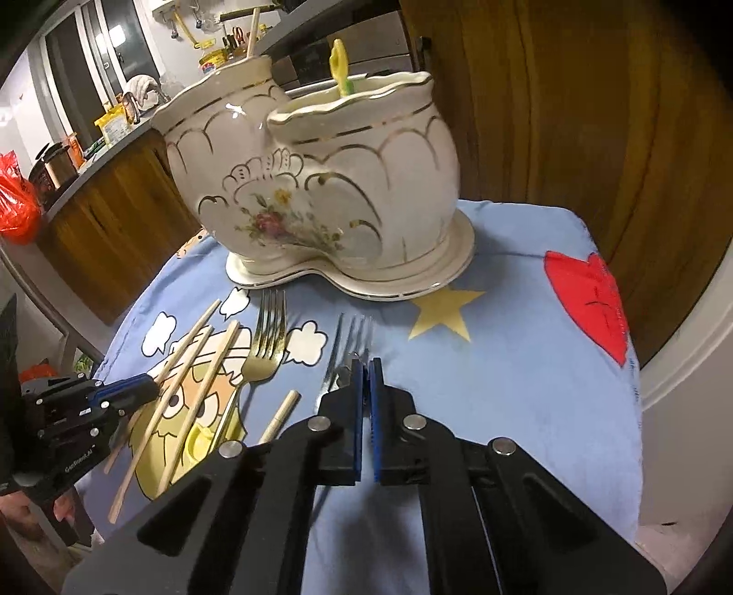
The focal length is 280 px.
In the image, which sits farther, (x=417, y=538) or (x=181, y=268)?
(x=181, y=268)

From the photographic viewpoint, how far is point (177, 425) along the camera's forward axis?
0.146 m

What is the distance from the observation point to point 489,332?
138 mm

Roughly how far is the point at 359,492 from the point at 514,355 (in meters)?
0.099

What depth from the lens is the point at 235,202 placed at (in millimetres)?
132

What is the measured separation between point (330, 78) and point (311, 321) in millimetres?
533

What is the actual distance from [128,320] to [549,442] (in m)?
0.377

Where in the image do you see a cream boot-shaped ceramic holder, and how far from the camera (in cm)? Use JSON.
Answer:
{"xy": [320, 183], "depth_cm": 10.5}

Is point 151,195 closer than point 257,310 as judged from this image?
No

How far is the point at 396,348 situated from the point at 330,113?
11.6cm

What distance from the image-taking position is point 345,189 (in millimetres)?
104

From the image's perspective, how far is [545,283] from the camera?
0.146 m

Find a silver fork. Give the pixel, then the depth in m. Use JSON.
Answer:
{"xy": [334, 358], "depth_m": 0.156}

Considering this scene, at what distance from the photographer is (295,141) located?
3.94 inches

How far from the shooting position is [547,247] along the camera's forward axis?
0.162 m

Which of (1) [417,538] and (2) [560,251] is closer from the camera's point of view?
(1) [417,538]

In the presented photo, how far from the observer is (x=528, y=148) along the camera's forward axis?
25.4 centimetres

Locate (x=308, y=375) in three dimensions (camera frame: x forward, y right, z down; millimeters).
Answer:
(153, -31, 42)

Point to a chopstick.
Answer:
(253,27)

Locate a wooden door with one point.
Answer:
(573, 105)

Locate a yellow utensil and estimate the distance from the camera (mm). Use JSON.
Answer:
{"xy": [341, 64], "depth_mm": 118}

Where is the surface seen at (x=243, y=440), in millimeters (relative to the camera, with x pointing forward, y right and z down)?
(132, -66, 78)
